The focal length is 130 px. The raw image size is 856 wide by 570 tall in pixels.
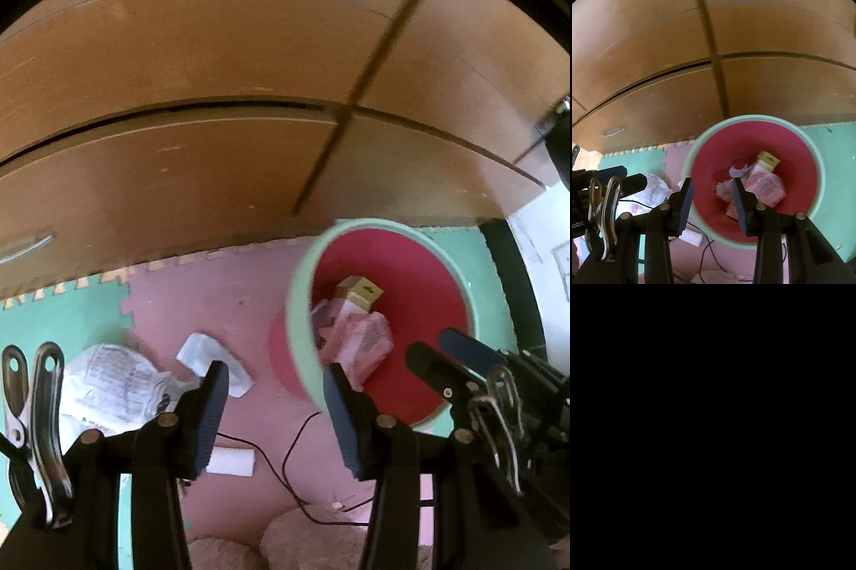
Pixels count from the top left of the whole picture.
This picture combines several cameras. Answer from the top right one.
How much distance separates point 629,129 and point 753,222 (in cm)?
44.7

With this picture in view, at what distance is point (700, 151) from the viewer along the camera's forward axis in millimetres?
244

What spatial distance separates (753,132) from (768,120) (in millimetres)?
52

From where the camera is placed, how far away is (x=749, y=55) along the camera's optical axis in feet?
0.67

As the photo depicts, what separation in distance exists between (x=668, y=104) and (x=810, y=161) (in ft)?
1.08

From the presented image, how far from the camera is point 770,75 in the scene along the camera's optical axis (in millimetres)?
244

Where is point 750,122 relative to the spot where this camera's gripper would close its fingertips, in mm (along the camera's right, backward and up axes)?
(72, -131, 80)

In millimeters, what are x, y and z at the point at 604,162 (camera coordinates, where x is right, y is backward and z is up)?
(-661, -611, -119)

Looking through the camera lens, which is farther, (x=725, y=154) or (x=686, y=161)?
(x=725, y=154)

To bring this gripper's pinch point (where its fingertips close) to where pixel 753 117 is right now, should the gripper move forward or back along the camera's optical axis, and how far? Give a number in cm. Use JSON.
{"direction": "forward", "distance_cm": 12.2}

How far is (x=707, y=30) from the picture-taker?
0.522 ft

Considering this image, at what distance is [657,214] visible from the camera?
0.07 m

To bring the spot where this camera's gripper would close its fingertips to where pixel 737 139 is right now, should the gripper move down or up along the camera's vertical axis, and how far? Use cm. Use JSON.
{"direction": "up", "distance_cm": 4.6}

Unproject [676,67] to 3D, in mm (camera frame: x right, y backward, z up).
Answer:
(-71, -223, 143)

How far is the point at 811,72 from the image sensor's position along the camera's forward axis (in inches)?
8.51

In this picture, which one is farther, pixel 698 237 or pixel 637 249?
pixel 698 237

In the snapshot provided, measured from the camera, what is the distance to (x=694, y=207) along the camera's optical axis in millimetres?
188

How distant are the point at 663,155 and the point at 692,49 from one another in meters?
0.45

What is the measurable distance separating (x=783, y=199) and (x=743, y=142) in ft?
0.63

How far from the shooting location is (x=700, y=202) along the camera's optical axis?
0.23 m

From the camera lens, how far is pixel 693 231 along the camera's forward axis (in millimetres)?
377

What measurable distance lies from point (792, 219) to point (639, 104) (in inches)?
14.14

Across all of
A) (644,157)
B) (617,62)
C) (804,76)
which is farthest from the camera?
(644,157)

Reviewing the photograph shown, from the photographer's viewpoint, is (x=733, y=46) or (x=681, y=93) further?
(x=681, y=93)

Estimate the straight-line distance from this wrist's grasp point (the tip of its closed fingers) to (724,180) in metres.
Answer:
0.30

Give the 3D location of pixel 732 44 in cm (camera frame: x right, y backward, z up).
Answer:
(3.1, -18.4, 16.6)

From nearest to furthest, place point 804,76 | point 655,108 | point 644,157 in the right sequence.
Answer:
1. point 804,76
2. point 655,108
3. point 644,157
